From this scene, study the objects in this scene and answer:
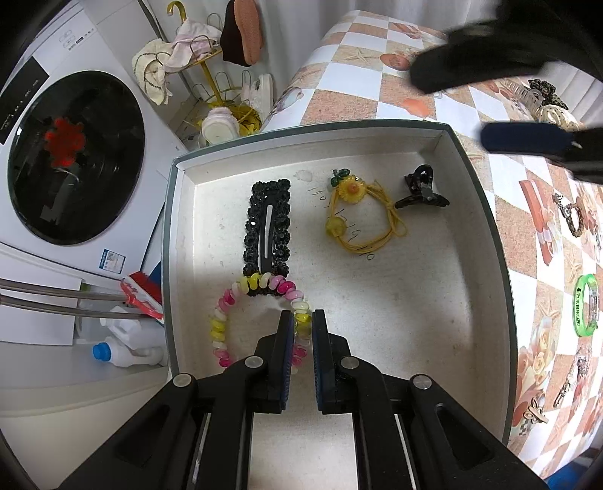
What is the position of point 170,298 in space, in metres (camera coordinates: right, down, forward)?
(-0.079, 0.024, 0.121)

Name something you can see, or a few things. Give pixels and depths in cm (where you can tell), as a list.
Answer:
- pink-and-yellow bead bracelet [217, 325]
- yellow flower cord [362, 214]
- white tray [487, 211]: 11.8 cm

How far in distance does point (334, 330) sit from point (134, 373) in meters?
0.769

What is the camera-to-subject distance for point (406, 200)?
142mm

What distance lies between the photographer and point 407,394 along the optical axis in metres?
0.062

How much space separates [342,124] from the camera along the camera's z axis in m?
0.138

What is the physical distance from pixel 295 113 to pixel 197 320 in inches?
7.58

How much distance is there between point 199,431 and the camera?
2.05 inches

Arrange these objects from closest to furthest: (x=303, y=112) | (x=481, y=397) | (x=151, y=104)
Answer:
(x=481, y=397)
(x=303, y=112)
(x=151, y=104)

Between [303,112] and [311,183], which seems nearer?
[311,183]

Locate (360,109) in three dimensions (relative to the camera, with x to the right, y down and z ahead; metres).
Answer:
(0.053, -0.138, 0.182)

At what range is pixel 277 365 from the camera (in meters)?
0.079

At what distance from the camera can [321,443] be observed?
4.68 inches

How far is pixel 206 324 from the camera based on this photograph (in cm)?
14.4

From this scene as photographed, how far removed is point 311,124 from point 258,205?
6.6 cm

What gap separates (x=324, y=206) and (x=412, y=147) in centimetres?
9.3

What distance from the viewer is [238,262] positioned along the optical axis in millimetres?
152

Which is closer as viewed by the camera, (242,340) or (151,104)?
(242,340)
